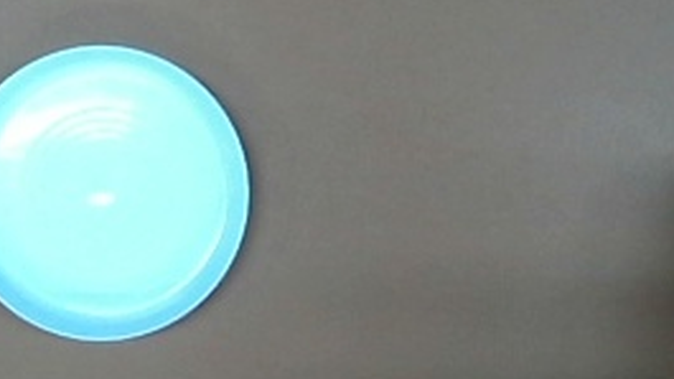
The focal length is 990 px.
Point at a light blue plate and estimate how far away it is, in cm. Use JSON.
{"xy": [103, 186], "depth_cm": 63.5}
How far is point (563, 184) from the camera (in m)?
0.643
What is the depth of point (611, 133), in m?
0.643
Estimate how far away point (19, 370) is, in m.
0.642
